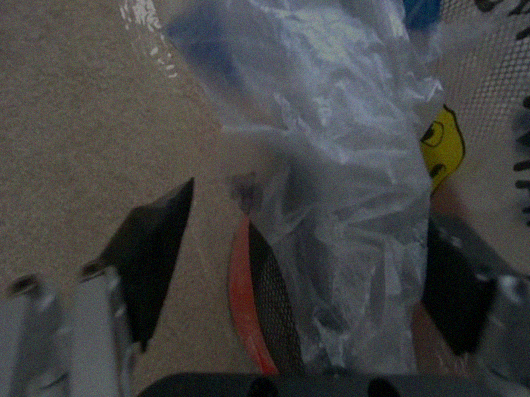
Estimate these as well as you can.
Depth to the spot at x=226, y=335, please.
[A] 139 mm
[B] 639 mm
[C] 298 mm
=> [C]
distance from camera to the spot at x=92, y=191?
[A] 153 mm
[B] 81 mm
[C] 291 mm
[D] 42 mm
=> [C]
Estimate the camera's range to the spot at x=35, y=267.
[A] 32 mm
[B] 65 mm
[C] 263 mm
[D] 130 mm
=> [C]
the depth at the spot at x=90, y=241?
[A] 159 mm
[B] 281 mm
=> [B]
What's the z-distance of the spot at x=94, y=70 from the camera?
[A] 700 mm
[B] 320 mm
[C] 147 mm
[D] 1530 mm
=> [B]
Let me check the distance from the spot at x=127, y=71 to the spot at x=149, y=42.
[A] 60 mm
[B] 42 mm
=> [B]
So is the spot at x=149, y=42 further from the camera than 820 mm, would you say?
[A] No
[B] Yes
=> [A]
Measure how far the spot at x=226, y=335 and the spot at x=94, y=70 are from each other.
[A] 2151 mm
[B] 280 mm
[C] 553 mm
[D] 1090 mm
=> [B]
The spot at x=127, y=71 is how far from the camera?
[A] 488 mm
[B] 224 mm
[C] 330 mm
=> [C]
